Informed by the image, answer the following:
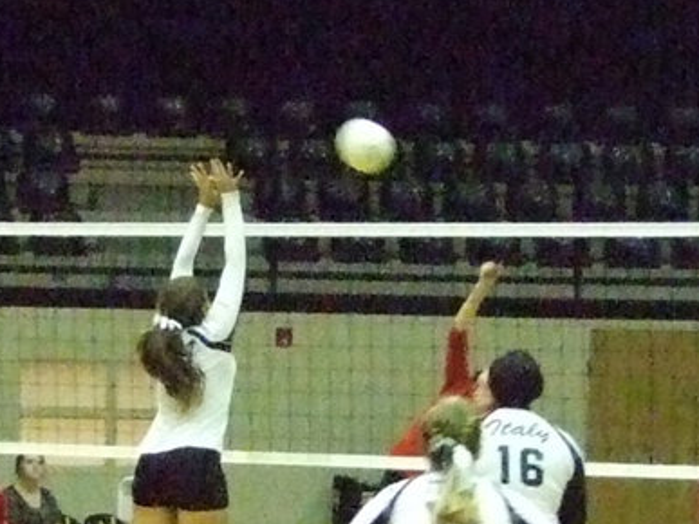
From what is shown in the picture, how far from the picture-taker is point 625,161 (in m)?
23.3

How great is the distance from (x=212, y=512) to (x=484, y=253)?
12.1 m

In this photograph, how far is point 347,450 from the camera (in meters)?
22.9

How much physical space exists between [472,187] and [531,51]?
283cm

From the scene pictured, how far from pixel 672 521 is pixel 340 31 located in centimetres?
558

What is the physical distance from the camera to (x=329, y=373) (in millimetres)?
22833

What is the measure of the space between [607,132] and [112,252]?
13.8ft

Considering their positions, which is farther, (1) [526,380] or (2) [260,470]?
(2) [260,470]

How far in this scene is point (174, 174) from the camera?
24.2m

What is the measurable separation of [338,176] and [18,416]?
334 centimetres

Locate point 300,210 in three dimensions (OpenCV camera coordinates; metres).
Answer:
(-0.39, -0.41, 23.21)

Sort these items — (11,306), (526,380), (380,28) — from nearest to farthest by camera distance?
(526,380) < (11,306) < (380,28)

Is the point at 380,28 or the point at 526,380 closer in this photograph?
the point at 526,380

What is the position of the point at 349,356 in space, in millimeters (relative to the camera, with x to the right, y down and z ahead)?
(0, 745, 22775)

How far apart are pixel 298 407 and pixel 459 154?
253cm

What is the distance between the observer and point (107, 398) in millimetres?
22635

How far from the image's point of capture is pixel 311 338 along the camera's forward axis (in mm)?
22639

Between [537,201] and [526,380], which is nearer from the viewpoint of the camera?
[526,380]

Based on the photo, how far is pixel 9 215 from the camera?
22773 millimetres

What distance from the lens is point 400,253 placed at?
76.0 ft

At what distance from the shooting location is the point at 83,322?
22.2 metres

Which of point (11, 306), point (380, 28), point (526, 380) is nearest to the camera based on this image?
point (526, 380)

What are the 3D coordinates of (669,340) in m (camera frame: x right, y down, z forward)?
(2.55, 0.62, 22.98)
